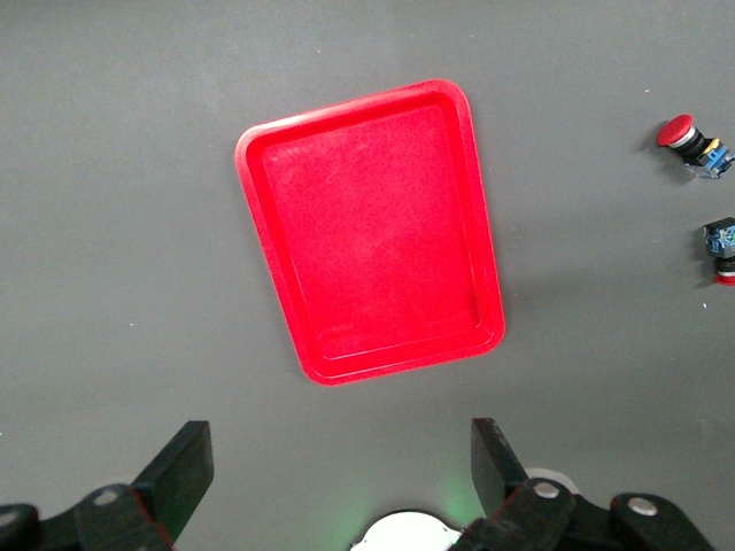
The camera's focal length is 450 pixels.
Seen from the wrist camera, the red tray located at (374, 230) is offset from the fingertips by 1.4 cm right.
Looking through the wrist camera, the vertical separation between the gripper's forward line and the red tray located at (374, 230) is 9.0 cm up.
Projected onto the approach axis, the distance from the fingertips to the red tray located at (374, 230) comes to 39.3 cm.
